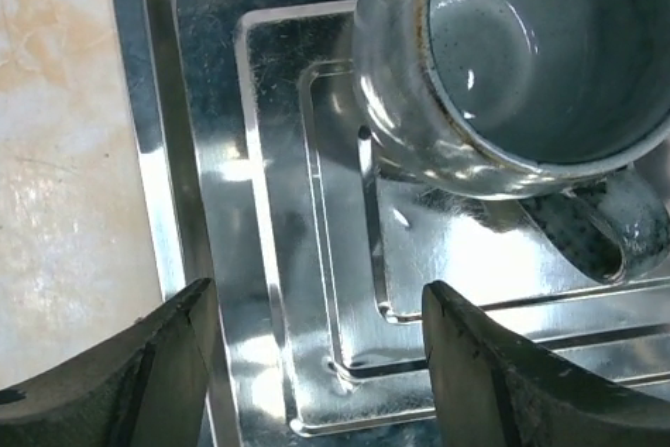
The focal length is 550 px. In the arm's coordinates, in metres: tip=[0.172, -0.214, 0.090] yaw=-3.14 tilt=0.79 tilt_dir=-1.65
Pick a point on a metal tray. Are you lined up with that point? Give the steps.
Metal tray: at (272, 200)
Going straight down, the gripper lands at: (306, 253)
Offset right in the picture ≈ -0.013 m
Offset up in the picture ≈ 0.022 m
Picture right, in the arm's axes = (cos(yaw), sin(yaw)) = (cos(-3.14), sin(-3.14)) = (-1.000, -0.002)
Picture up, in the arm's axes = (-sin(yaw), cos(yaw)) = (0.002, -1.000)
Move = offset right × picture right + offset up × picture up = -0.013 × (-1.000, -0.002) + 0.022 × (0.002, -1.000) = (0.013, -0.022) m
New position = tip + move = (0.172, -0.214) + (0.013, -0.022) = (0.185, -0.236) m
Distance to move = √(0.013² + (-0.022)²) = 0.026 m
Lined up (within 0.02 m)? 0.026 ≥ 0.02, so no
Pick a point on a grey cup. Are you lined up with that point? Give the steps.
Grey cup: at (539, 20)
Going straight down, the gripper lands at: (306, 253)
Offset right in the picture ≈ 0.081 m
Offset up in the picture ≈ 0.086 m
Picture right, in the arm's axes = (cos(yaw), sin(yaw)) = (cos(-3.14), sin(-3.14)) = (-1.000, -0.002)
Picture up, in the arm's axes = (-sin(yaw), cos(yaw)) = (0.002, -1.000)
Move = offset right × picture right + offset up × picture up = 0.081 × (-1.000, -0.002) + 0.086 × (0.002, -1.000) = (-0.081, -0.086) m
New position = tip + move = (0.172, -0.214) + (-0.081, -0.086) = (0.091, -0.300) m
Distance to move = √((-0.081)² + (-0.086)²) = 0.118 m
Lined up (within 0.02 m)? 0.118 ≥ 0.02, so no
